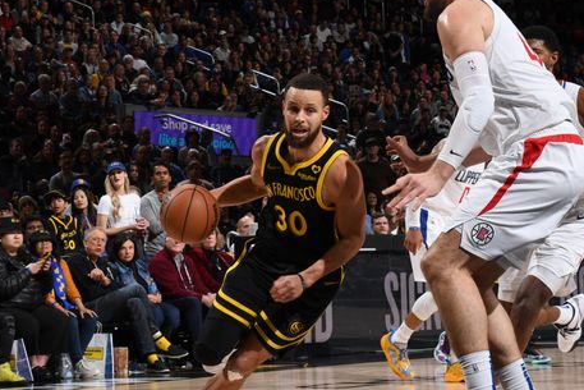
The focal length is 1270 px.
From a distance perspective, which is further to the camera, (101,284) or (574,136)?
(101,284)

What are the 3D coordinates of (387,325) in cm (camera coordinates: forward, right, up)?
(1272, 96, -131)

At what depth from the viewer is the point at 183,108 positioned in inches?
734

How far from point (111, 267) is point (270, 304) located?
5777mm

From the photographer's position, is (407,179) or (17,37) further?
(17,37)

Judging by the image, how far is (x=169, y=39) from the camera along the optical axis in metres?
21.1

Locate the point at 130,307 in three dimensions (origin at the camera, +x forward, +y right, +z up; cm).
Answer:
(1062, -136, -95)

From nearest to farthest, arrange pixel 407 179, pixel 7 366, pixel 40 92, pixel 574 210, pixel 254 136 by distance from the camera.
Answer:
pixel 407 179, pixel 574 210, pixel 7 366, pixel 40 92, pixel 254 136

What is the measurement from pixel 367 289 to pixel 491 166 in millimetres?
7604

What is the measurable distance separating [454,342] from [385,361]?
6713 millimetres

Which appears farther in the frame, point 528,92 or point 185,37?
point 185,37

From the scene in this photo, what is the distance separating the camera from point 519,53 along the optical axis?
16.6ft

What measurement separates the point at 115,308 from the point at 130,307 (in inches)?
5.1

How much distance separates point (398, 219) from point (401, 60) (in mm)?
12627

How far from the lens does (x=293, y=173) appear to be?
5434 mm

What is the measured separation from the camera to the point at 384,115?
21353 mm

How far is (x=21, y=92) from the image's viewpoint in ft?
51.9

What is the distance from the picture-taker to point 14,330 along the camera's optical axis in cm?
997

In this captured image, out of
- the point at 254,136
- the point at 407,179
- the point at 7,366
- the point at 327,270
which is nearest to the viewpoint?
the point at 407,179

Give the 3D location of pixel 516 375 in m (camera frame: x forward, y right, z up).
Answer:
(5.15, 0.91, -0.73)

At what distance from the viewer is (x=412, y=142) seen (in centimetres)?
2103

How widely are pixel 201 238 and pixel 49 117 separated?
33.9 ft

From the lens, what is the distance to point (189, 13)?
23373 millimetres
